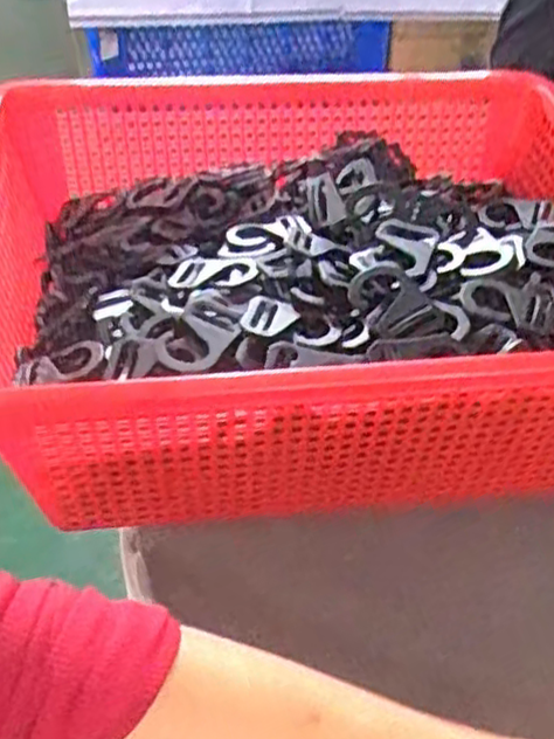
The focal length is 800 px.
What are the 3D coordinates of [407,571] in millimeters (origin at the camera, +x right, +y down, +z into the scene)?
(72, 111, 430)

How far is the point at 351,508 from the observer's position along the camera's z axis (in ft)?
1.476

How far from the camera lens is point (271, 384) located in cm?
35.3

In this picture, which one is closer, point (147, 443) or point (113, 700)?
point (113, 700)

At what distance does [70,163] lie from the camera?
23.54 inches

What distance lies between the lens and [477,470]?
44.1 centimetres

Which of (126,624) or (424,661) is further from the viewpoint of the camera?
(424,661)

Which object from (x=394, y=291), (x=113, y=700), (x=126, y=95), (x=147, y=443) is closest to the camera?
(x=113, y=700)

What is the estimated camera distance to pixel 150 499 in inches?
16.57

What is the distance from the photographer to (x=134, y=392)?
341 mm

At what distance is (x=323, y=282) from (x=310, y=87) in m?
0.225

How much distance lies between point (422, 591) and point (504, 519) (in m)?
0.070

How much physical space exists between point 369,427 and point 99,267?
217 mm

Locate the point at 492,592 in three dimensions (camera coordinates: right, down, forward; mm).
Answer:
(119, 123, 427)

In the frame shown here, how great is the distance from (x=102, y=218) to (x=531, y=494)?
347 mm

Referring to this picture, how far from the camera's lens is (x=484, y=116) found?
623mm

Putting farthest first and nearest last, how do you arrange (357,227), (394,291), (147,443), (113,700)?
(357,227)
(394,291)
(147,443)
(113,700)

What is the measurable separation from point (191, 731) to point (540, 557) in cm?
26.6

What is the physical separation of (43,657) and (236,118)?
0.453 m

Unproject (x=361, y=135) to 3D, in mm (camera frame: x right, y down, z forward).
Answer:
(63, -169, 616)

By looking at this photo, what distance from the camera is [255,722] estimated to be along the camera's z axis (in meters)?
0.246

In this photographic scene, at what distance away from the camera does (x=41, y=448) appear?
0.370 meters

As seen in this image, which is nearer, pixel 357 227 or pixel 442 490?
pixel 442 490
